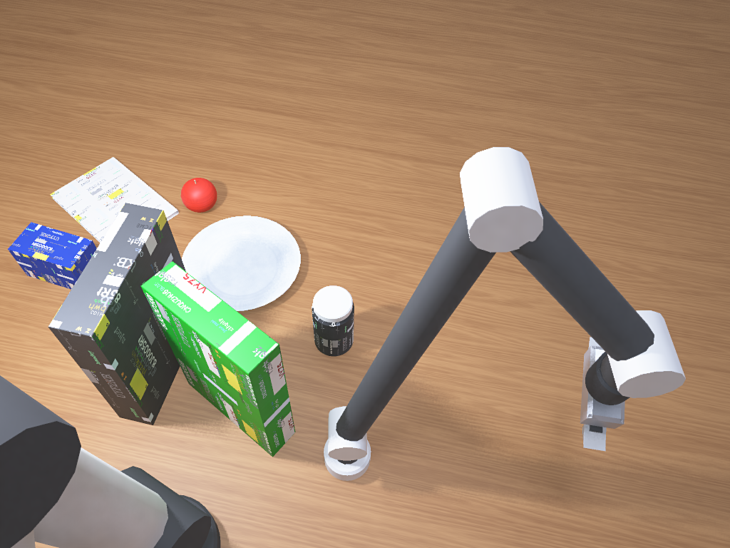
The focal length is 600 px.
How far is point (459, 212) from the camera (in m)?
1.25
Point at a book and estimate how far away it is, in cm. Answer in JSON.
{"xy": [107, 197], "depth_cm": 123.2}
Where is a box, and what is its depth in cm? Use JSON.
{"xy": [52, 254], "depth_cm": 105.5}
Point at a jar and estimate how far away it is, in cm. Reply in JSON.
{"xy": [333, 320], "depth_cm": 94.7}
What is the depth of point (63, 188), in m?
1.24
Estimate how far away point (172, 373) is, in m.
1.00
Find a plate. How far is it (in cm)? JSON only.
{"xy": [244, 260], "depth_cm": 115.6}
